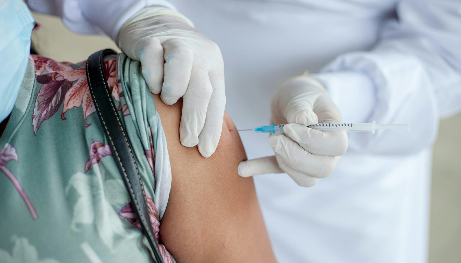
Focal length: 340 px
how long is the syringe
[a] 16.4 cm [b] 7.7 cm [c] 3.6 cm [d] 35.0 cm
[a] 16.4 cm
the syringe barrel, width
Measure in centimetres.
0.6 cm.
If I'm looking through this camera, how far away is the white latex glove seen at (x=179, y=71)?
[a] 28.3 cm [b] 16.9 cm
[a] 28.3 cm
